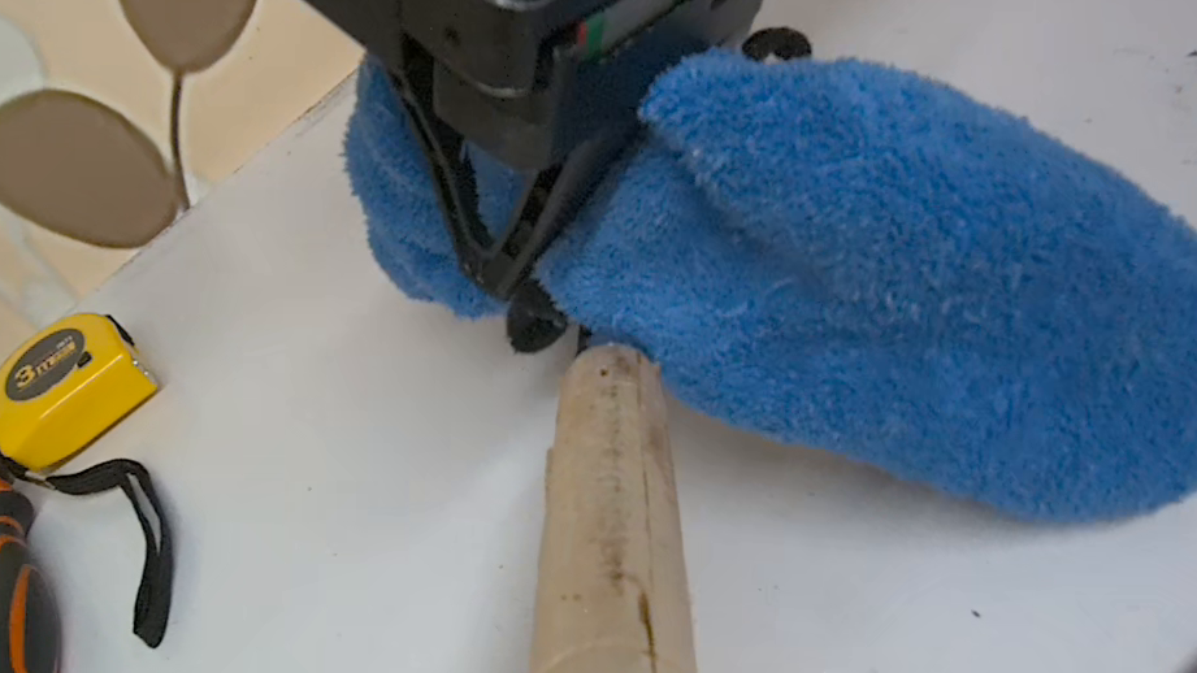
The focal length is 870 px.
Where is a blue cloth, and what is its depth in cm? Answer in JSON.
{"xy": [890, 283], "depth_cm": 14.9}
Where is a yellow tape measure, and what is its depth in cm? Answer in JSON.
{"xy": [76, 381], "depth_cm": 32.8}
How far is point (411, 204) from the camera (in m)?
0.193
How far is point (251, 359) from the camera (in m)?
0.339
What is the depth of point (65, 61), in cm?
41.9
